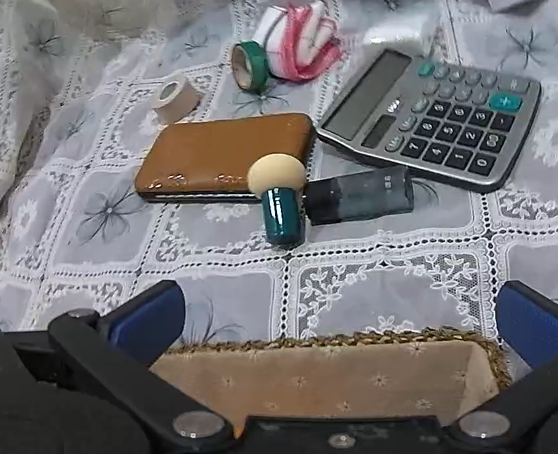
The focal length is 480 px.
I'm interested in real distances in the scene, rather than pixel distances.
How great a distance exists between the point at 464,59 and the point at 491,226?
18.9 centimetres

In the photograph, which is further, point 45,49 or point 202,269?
point 45,49

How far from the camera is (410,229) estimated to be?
11.47 inches

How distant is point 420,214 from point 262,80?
23.5 cm

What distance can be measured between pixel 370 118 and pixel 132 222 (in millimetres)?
215

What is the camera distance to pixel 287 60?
433 mm

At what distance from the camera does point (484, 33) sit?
0.40 metres

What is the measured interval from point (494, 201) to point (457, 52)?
0.18m

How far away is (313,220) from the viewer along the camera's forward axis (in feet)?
1.07

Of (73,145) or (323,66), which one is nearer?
(323,66)

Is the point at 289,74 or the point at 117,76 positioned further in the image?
the point at 117,76

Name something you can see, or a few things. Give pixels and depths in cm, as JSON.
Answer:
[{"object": "lined basket", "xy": [332, 373], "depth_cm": 27.2}, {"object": "sponge puff", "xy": [275, 174], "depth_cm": 31.9}, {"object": "calculator", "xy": [437, 118], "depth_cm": 33.7}]

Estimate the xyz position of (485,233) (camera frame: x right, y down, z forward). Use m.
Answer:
(0.119, 0.005, 0.268)

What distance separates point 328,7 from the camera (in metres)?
0.52

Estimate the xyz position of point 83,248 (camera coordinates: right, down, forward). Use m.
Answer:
(-0.172, 0.023, 0.408)

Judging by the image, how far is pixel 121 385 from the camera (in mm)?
71

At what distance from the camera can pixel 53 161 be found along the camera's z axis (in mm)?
503

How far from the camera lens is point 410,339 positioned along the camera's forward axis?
25.4 cm
